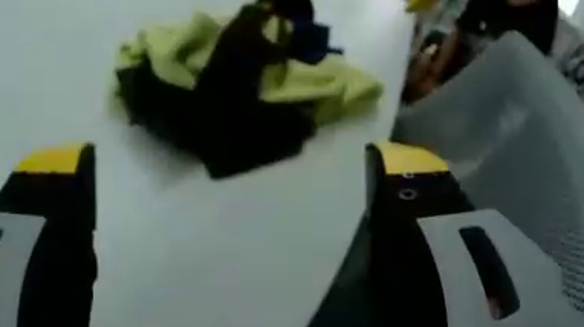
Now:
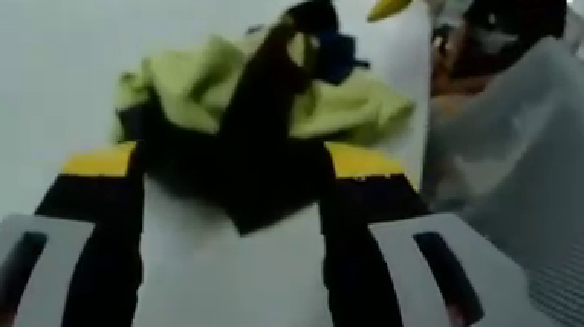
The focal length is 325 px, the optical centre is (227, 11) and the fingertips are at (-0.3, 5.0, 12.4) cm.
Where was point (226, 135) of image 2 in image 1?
[201, 91]
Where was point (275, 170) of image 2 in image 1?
[246, 126]
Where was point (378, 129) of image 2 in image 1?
[343, 104]
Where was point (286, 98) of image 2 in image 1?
[257, 67]
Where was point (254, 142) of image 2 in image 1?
[227, 101]
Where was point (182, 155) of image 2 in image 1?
[166, 110]
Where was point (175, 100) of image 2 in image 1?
[162, 59]
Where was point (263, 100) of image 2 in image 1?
[235, 65]
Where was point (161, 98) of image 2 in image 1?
[151, 59]
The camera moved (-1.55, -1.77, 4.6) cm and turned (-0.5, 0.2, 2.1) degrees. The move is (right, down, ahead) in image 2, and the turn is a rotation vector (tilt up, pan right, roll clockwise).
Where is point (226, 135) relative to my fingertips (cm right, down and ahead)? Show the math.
Same point in image 1: (201, 91)
Lens distortion: too large to triangulate
Depth by eye ≈ 18.0 cm
Right of the camera ≈ -0.1 cm
Down from the camera ≈ 7.3 cm
Offset = (right, down, depth) − fingertips = (-0.1, 7.3, 18.0) − (-0.3, 5.0, 12.4) = (0.2, 2.3, 5.6) cm
Is that point where the fingertips would close? no
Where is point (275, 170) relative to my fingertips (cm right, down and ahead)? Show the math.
Same point in image 1: (246, 126)
Lens distortion: too large to triangulate
Depth by eye ≈ 19.7 cm
Right of the camera ≈ 3.2 cm
Down from the camera ≈ 10.7 cm
Offset = (right, down, depth) − fingertips = (3.2, 10.7, 19.7) − (-0.3, 5.0, 12.4) = (3.5, 5.7, 7.3) cm
Is that point where the fingertips would close? no
